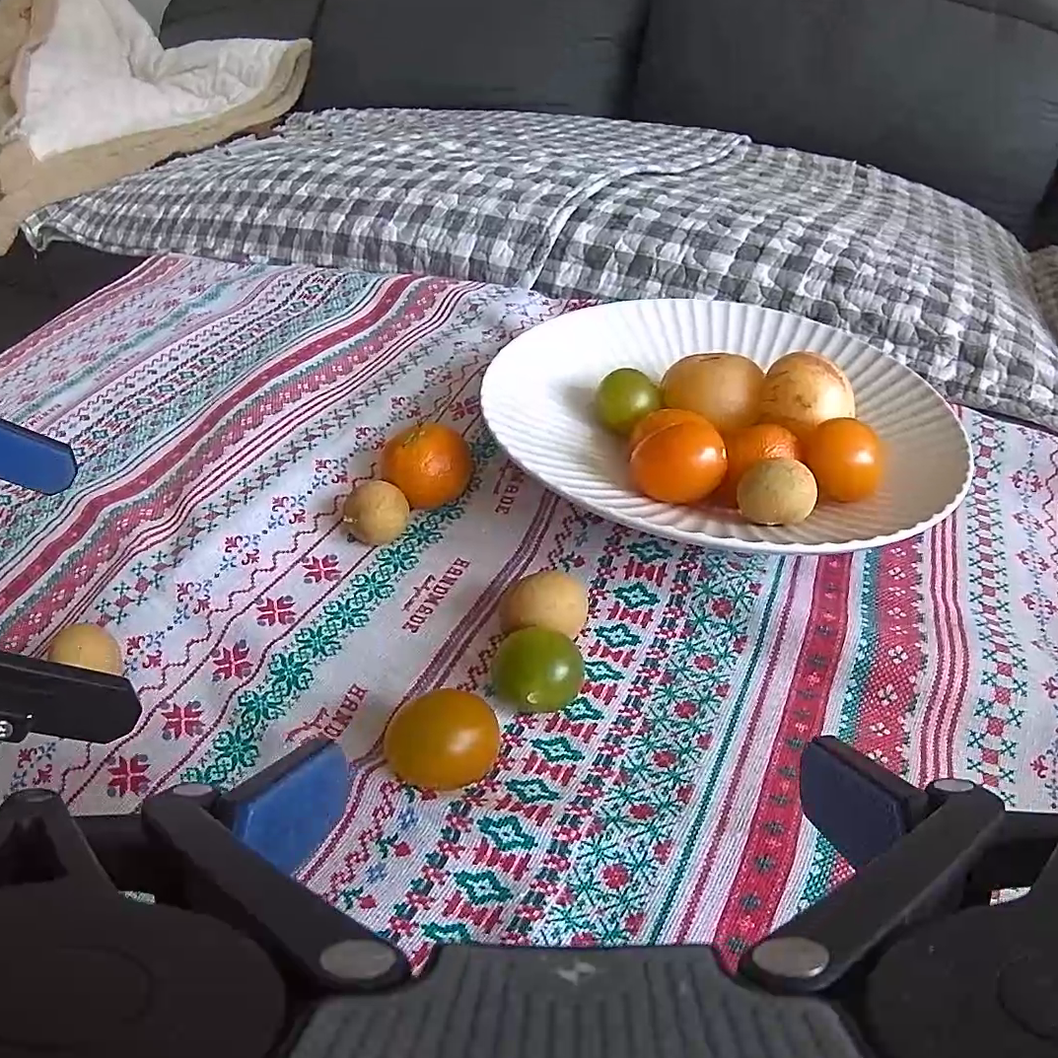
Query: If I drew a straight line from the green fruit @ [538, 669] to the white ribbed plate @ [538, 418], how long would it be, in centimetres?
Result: ~12.8 cm
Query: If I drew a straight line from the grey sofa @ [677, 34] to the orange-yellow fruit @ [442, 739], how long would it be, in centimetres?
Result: ~96.2 cm
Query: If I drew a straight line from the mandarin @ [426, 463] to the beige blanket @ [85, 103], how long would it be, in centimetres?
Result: ~116.4 cm
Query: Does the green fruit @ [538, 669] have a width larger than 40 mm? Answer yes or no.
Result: no
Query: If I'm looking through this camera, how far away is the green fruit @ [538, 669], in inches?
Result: ~8.6 in
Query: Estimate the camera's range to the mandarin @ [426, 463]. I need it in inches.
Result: ~11.3 in
